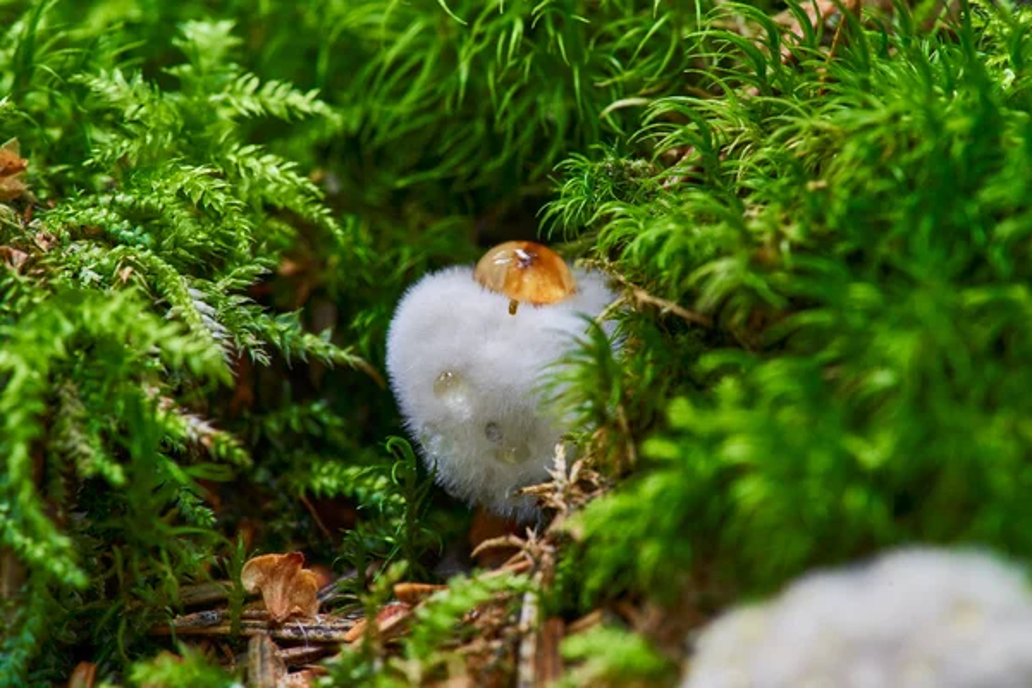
Can u tell how long the mushroom at column 487, row 368 is
No need to be exact. Approx. 21mm
What's the depth to the brown plant debris at column 282, row 585? No need to be exact. Approx. 112mm
How far is the brown plant debris at column 282, row 585 located from the mushroom at column 487, row 368? No need to be exact. Approx. 24mm
